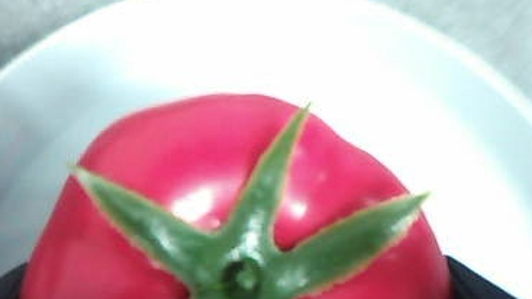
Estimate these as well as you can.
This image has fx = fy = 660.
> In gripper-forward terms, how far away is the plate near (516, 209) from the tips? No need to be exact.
approx. 6 cm
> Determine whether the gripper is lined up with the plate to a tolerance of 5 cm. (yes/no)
no
